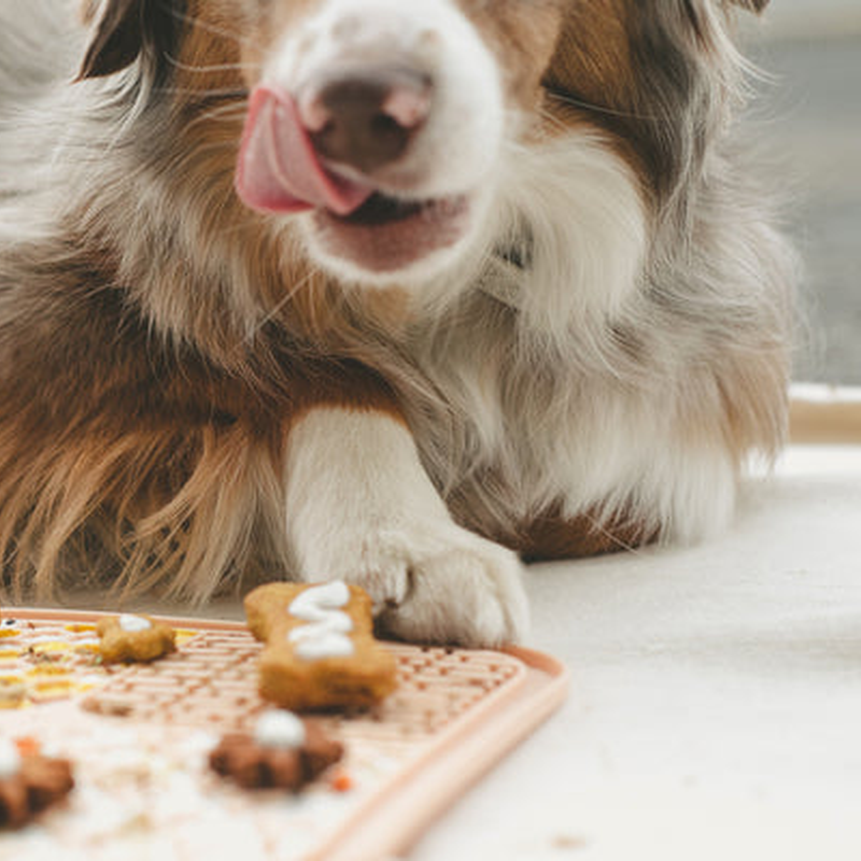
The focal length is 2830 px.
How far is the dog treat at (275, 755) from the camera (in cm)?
68.4
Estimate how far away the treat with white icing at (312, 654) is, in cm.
73.5
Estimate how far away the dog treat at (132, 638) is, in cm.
79.4
